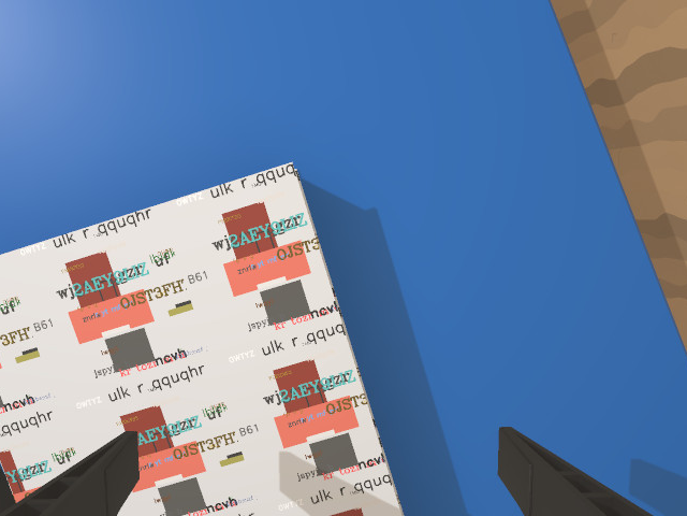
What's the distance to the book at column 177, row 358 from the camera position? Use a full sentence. The book at column 177, row 358 appears at a camera distance of 17.7 centimeters.
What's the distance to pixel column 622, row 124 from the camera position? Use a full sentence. Pixel column 622, row 124 appears at a camera distance of 26.5 centimeters.
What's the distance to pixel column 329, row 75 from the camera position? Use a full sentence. Pixel column 329, row 75 appears at a camera distance of 20.0 centimeters.
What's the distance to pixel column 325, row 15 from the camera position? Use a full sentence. Pixel column 325, row 15 appears at a camera distance of 19.8 centimeters.
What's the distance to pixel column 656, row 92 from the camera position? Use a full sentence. Pixel column 656, row 92 appears at a camera distance of 23.2 centimeters.
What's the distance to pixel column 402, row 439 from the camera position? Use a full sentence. Pixel column 402, row 439 appears at a camera distance of 21.6 centimeters.
